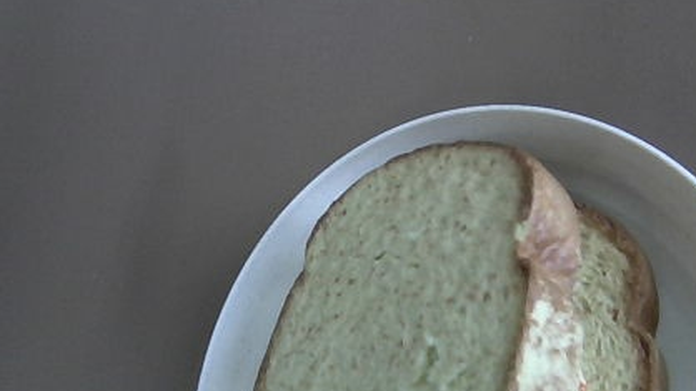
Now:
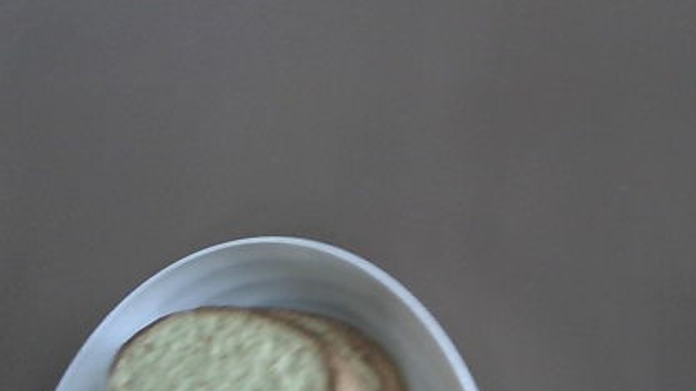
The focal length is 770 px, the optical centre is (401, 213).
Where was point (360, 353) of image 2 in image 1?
[600, 226]
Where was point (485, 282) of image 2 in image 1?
out of view
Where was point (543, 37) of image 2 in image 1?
out of view
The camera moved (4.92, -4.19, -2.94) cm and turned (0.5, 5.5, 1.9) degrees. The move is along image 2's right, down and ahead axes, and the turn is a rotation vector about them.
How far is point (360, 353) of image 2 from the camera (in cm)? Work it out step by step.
In image 1: (600, 226)
Lens distortion: small
Without the rotation = (600, 226) rotated by (-0.5, -5.5, -1.9) degrees = (523, 227)
Parallax in x = 523 - 360 = 163 px
Pixels from centre = 523 - 401 = 122 px
Depth = (focal length * move right - pixels from centre * move ahead) / parallax = (770 * 4.92 - 122 * (-2.94)) / 163 = (3788.4 - (-358.68)) / 163 = 4147.08 / 163 = 25.4 cm
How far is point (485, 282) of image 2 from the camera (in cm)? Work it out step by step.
In image 1: out of view, so can't triangulate
Depth ≈ 26.2 cm
